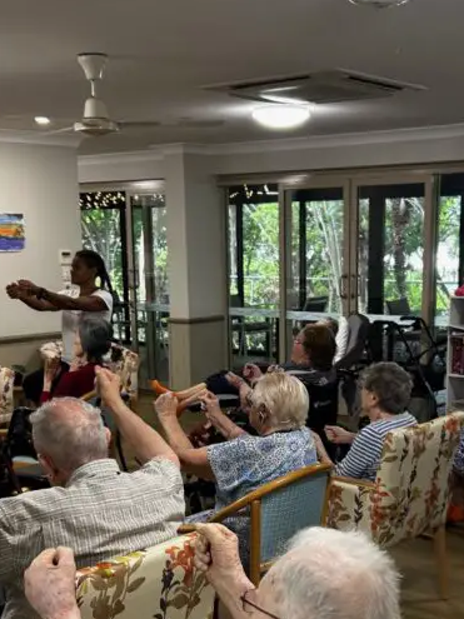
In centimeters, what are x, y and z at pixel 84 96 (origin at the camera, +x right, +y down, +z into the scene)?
(-87, -125, 588)

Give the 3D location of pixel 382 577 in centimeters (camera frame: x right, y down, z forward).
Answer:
(21, 37, 127)

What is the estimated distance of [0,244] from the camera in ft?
25.5

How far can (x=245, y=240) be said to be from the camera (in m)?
9.49

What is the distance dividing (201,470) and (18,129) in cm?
492

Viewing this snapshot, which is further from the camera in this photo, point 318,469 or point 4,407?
point 4,407

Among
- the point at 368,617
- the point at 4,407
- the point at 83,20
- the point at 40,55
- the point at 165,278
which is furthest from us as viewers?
the point at 165,278

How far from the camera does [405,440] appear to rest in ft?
12.0

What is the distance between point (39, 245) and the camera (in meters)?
8.07

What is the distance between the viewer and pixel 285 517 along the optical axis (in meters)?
3.16

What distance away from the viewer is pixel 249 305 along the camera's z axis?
9.51m

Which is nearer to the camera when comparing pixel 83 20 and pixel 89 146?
pixel 83 20

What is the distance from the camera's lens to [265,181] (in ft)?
30.0

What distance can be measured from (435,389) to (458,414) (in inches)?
155

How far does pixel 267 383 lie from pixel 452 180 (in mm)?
5168

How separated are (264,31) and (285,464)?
187 centimetres

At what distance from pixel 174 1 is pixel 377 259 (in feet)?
17.2

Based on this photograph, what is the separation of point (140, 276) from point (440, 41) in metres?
6.30

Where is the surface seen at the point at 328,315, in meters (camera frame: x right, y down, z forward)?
(0.91, 0.06, 8.86)

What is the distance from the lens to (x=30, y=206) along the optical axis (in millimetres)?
8009

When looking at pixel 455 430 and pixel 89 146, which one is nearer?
pixel 455 430

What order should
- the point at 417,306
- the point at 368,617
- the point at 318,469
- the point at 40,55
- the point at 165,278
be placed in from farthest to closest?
the point at 165,278, the point at 417,306, the point at 40,55, the point at 318,469, the point at 368,617

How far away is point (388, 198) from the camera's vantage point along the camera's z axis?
8.42m
